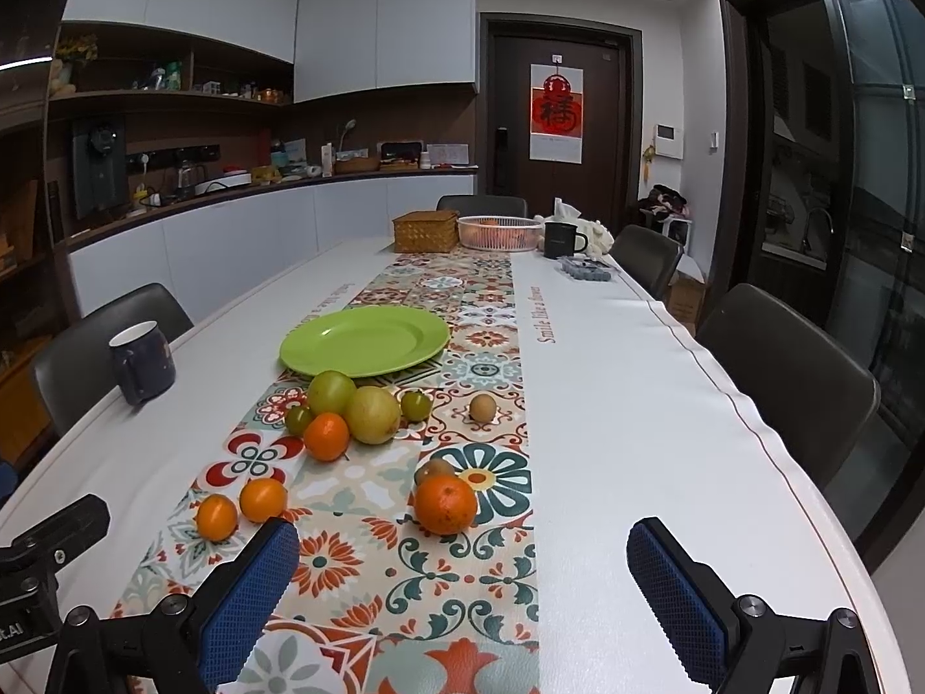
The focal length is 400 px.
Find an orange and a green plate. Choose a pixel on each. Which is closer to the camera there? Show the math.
Orange: pixel (445, 500), depth ≈ 24.8 cm
Green plate: pixel (358, 342), depth ≈ 51.7 cm
Depths: 24.8 < 51.7
Closer: orange
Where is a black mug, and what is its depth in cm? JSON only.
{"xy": [142, 362], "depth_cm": 38.0}
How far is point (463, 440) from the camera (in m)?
0.351
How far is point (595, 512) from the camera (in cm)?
27.8
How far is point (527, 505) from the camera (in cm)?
28.6
